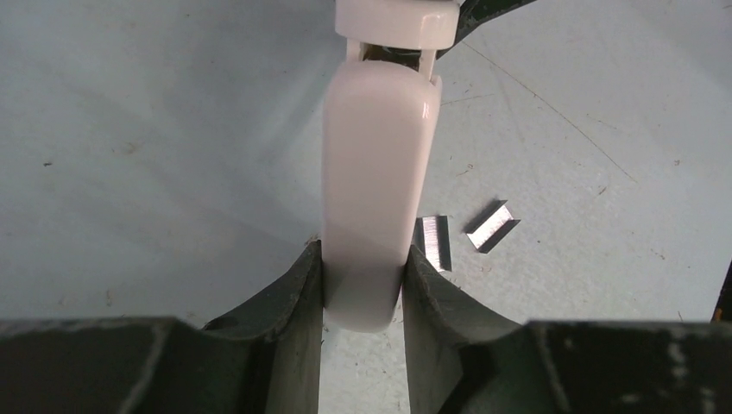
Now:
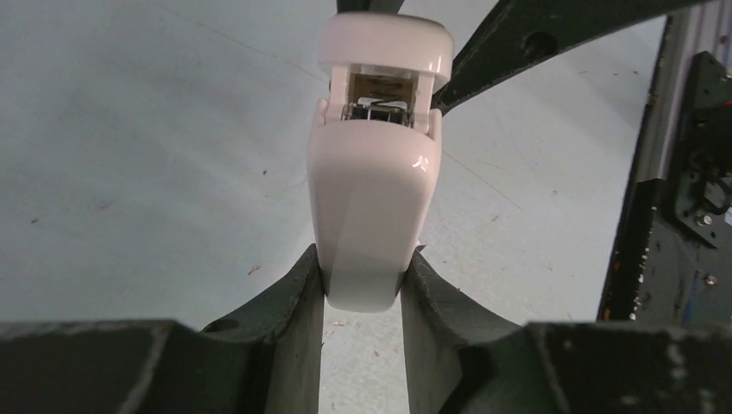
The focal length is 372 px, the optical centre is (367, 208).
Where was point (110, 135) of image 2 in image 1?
[139, 58]
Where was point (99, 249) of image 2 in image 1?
[126, 204]
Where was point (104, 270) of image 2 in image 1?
[133, 230]
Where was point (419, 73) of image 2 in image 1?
moved
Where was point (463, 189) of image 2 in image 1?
[568, 152]
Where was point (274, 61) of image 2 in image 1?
out of view
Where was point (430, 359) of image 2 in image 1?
on the gripper
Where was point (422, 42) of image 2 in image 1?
moved
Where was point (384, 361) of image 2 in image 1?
hidden
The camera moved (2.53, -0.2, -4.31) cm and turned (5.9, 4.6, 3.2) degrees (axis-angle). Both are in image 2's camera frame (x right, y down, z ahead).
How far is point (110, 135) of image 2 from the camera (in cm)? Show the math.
In image 1: (139, 58)
Lens distortion: small
Corrected for the turn = (139, 58) rotated by (-5.9, -4.6, -3.2) degrees = (97, 108)
Parallax in y = 108 - 135 = -27 px
Pixels from centre = 108 - 208 = -100 px
Depth = (focal length * move down - pixels from centre * move ahead) / parallax = (372 * (-0.2) - (-100) * (-4.31)) / (-27) = (-74.4 - 431) / (-27) = -505.4 / (-27) = 18.7 cm
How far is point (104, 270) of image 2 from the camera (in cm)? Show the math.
In image 1: (133, 230)
Lens distortion: small
Corrected for the turn = (133, 230) rotated by (-5.9, -4.6, -3.2) degrees = (88, 286)
Parallax in x = 88 - 104 = -16 px
Pixels from centre = 88 - 367 = -279 px
Depth = (focal length * move right - pixels from centre * move ahead) / parallax = (372 * 2.53 - (-279) * (-4.31)) / (-16) = (941.16 - 1202.49) / (-16) = -261.33 / (-16) = 16.3 cm
